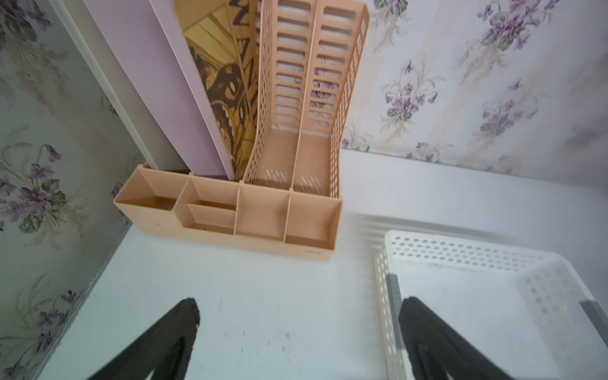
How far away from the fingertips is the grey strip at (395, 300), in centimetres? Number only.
22.7
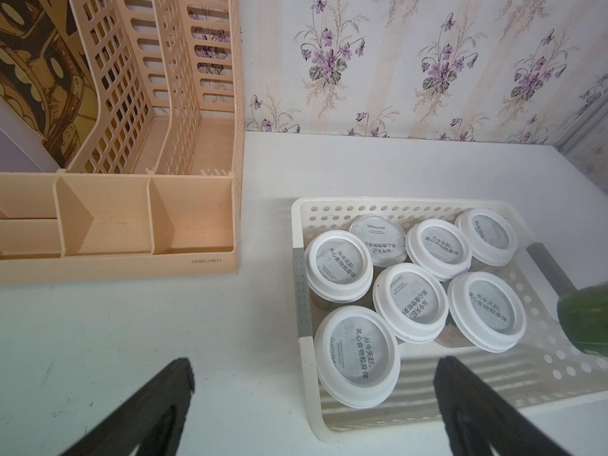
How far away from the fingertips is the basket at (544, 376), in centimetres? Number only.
33.8
